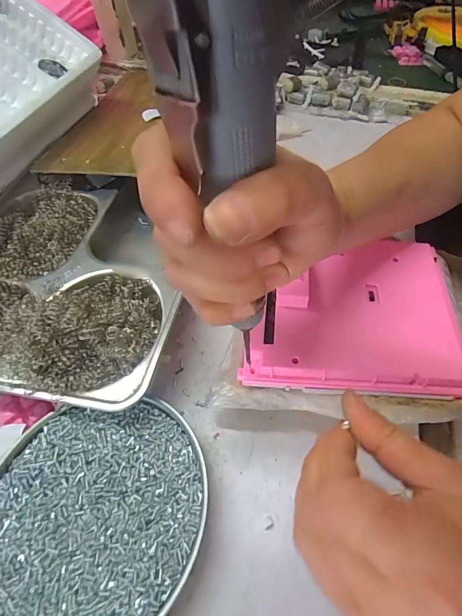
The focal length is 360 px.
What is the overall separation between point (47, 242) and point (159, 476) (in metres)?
0.228

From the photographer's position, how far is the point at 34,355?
284 millimetres

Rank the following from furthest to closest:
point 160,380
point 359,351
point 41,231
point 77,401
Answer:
point 41,231, point 160,380, point 77,401, point 359,351

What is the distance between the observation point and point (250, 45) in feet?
0.306

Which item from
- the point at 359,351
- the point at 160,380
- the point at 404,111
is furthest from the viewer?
the point at 404,111

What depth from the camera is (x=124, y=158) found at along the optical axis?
37.9 cm

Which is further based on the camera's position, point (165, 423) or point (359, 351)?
point (165, 423)

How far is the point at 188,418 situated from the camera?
29.9 cm

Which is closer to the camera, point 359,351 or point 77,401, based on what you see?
point 359,351

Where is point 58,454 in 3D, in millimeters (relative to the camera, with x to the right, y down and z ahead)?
(-109, 88, 276)

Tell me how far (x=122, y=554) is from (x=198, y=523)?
0.149 ft

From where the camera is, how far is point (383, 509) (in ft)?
0.483

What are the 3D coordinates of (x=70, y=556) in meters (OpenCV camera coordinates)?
(-0.089, 0.136, 0.254)

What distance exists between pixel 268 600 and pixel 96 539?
107mm

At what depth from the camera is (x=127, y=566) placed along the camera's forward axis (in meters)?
0.249

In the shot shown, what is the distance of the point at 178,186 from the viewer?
0.399 feet

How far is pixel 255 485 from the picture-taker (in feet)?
0.896

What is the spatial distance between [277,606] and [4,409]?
22.5 cm

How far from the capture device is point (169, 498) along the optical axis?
26.6 centimetres

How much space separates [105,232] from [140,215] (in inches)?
1.86

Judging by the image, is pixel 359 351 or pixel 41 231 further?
pixel 41 231

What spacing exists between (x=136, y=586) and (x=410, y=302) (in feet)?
0.818

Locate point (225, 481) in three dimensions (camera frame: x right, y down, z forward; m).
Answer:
(0.000, 0.111, 0.277)
